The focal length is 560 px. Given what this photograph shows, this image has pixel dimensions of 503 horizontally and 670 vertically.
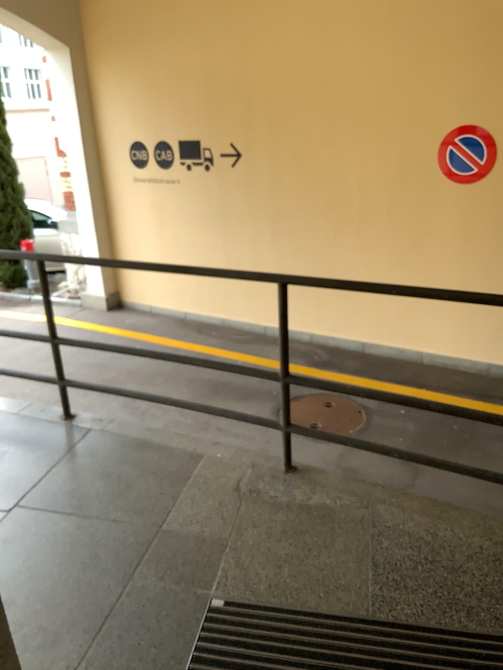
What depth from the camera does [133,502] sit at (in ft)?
7.93

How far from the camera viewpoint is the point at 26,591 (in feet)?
6.49

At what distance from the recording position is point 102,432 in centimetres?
301

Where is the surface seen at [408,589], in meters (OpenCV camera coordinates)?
(0.54, 0.89, 1.92)

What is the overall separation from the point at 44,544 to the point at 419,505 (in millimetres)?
1509

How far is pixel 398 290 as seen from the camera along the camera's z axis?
223 centimetres

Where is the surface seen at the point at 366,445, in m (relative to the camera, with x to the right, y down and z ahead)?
(0.46, 0.46, 2.21)

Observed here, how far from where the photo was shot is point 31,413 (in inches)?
128

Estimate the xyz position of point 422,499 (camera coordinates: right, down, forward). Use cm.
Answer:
(72, 73, 237)

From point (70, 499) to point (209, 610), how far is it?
0.88 m

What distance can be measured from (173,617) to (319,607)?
49cm

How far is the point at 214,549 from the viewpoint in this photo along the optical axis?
2135 mm

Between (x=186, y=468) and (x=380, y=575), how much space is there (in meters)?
1.03

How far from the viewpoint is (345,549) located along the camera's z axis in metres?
2.11

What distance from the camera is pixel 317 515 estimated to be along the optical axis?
90.4 inches

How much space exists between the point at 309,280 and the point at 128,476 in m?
1.24

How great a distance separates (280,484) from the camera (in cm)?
250
